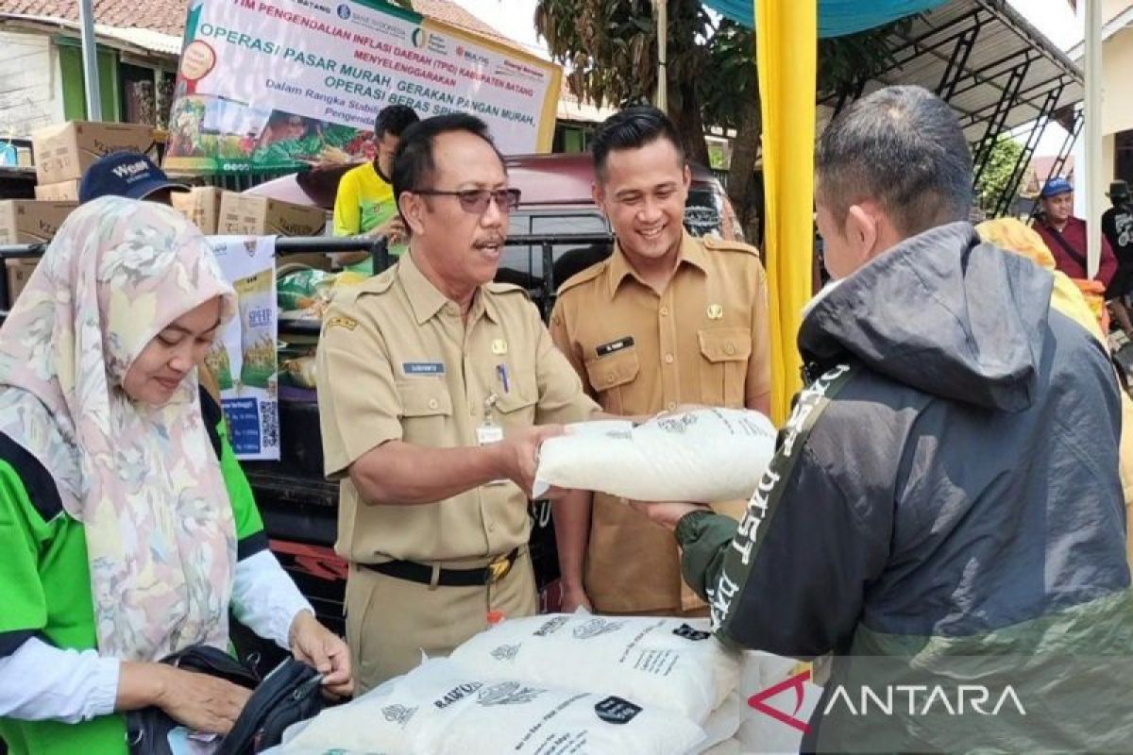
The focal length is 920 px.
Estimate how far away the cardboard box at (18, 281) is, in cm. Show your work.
Endpoints: (10, 258), (10, 306)
Actual size ~ 21.1 cm
Apparent size = 306 - 258 = 48 px
Depth = focal length * actual size / apparent size = 920 * 21.1 / 48 = 404.4 cm
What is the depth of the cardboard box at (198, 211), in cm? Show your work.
Endpoints: (171, 202), (220, 202)
Actual size ~ 21.7 cm
Apparent size = 220 - 171 = 49 px
Depth = focal length * actual size / apparent size = 920 * 21.7 / 49 = 407.4 cm
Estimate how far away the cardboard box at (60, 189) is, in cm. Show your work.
Endpoints: (34, 190), (78, 190)
Actual size ~ 25.2 cm
Apparent size = 78 - 34 = 44 px
Depth = focal length * actual size / apparent size = 920 * 25.2 / 44 = 526.9 cm
